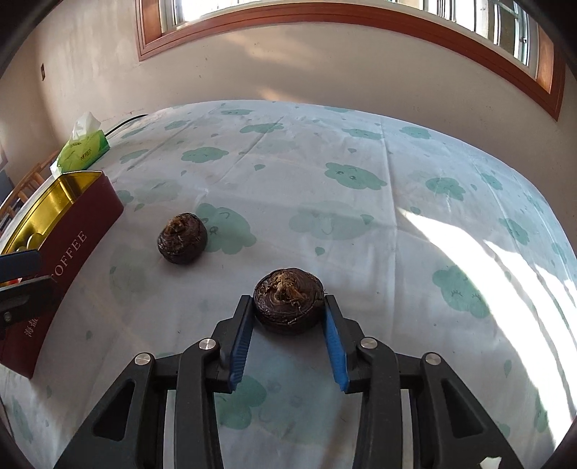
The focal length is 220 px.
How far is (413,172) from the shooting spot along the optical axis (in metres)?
0.23

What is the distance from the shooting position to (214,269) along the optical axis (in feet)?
0.48

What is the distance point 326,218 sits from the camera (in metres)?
0.17

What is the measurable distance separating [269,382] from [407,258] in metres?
0.13

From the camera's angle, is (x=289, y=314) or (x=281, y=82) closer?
(x=289, y=314)

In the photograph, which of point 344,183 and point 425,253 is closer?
point 425,253

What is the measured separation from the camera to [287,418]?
88mm

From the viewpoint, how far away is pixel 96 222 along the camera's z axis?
0.529 feet

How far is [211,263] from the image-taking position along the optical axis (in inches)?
5.90

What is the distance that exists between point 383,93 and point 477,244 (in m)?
0.51

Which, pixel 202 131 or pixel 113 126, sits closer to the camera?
pixel 202 131

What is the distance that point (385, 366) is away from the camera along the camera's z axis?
0.06 m

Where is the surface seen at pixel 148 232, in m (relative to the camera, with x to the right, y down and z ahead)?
(-0.124, -0.012, 0.172)

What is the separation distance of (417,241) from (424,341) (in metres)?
0.08

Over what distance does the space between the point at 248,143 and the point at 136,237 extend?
0.18 meters

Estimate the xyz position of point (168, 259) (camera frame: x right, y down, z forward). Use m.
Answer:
(-0.085, 0.011, 0.145)

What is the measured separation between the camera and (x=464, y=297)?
123mm
